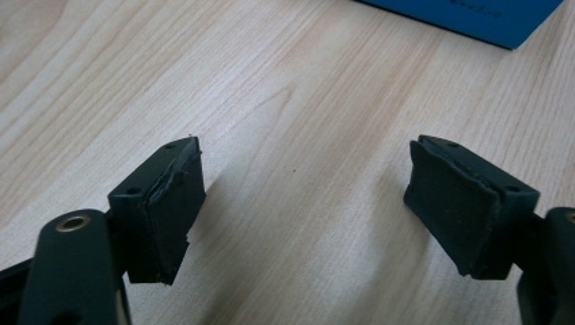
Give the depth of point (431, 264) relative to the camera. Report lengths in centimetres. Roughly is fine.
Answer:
About 9 cm.
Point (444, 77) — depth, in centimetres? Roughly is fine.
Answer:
About 12 cm.
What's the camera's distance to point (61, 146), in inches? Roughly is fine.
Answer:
Around 4 in.
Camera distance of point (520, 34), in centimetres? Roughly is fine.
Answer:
It's roughly 12 cm from the lens.
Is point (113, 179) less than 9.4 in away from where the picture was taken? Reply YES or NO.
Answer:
YES
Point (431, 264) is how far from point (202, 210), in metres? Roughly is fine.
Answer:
It's about 0.08 m.
